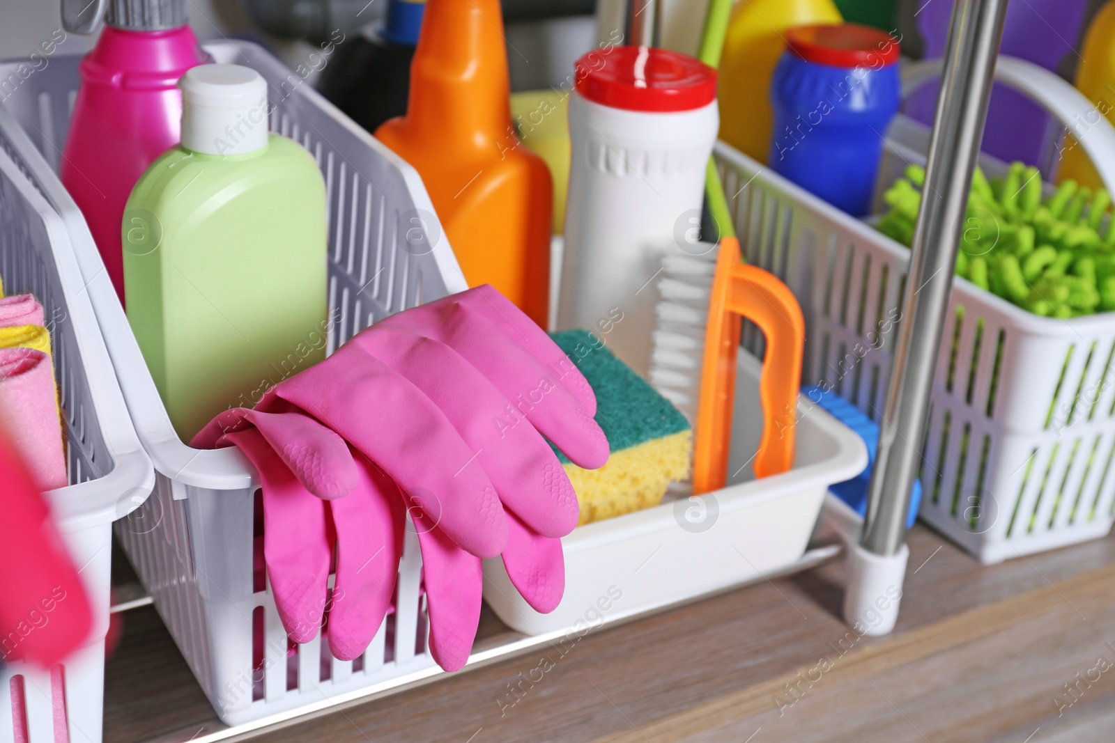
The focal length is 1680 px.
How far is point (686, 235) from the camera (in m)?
0.917
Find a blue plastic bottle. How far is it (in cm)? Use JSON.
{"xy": [834, 111], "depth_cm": 99.9}
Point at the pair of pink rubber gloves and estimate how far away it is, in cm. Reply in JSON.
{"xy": [421, 462], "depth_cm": 68.4}
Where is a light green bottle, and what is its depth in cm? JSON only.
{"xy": [226, 252], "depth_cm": 76.6}
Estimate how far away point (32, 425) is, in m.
0.677
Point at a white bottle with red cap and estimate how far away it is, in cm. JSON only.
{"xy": [631, 187], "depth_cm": 89.6}
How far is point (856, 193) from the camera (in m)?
1.046
